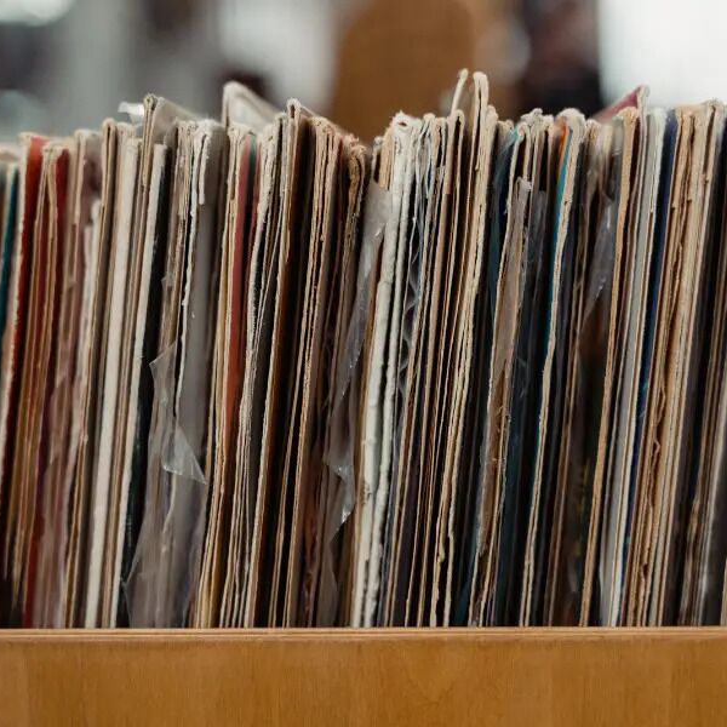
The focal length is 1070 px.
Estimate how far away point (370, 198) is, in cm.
60.3
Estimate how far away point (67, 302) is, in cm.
62.3
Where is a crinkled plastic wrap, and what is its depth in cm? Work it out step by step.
Pixel: (349, 404)
Edge pixels: (320, 622), (375, 182)
Size in pixels = sqrt((375 - 320)^2 + (622 - 182)^2) = 443 px
Actual size: about 25.0 cm
Distance = focal length * actual size / size in pixels = 1070 * 25.0 / 443 = 60.4 cm
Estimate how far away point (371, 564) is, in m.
0.60
